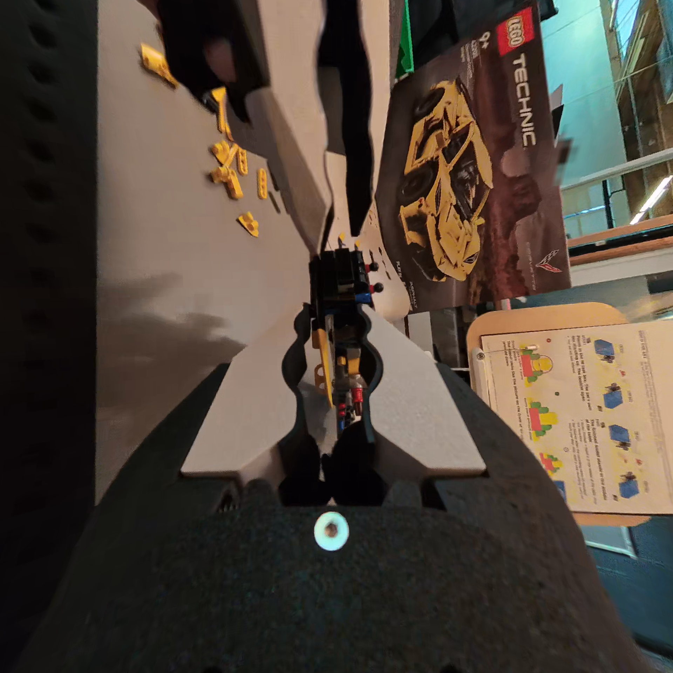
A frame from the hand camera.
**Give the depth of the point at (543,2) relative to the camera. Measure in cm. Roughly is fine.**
Around 100 cm

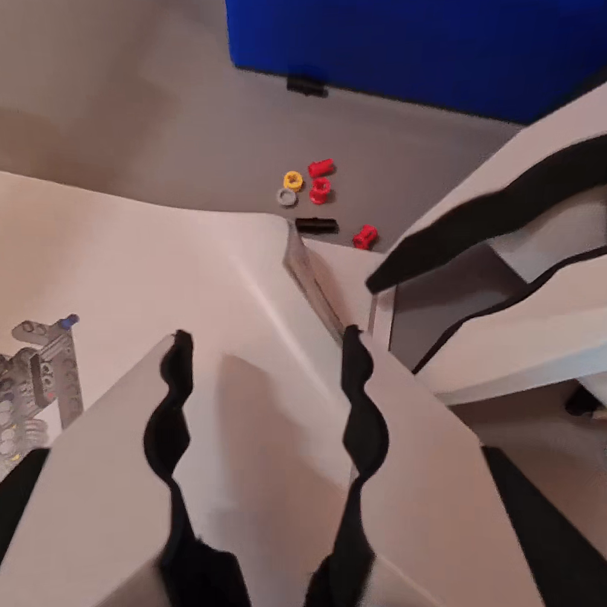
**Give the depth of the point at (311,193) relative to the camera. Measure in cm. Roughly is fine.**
Around 21 cm

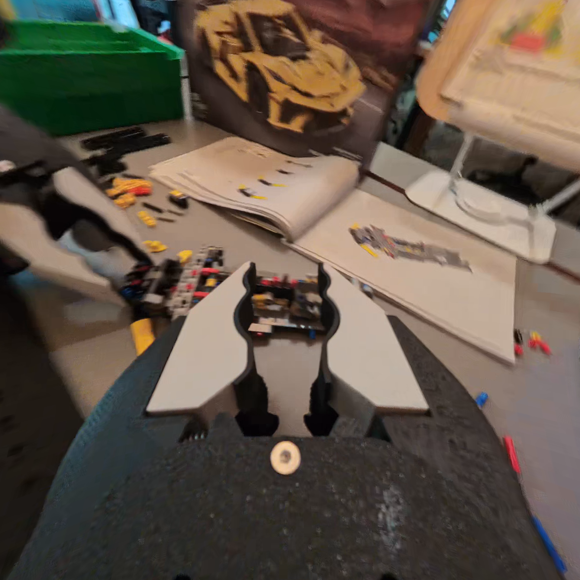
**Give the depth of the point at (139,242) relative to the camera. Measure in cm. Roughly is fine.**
Around 22 cm

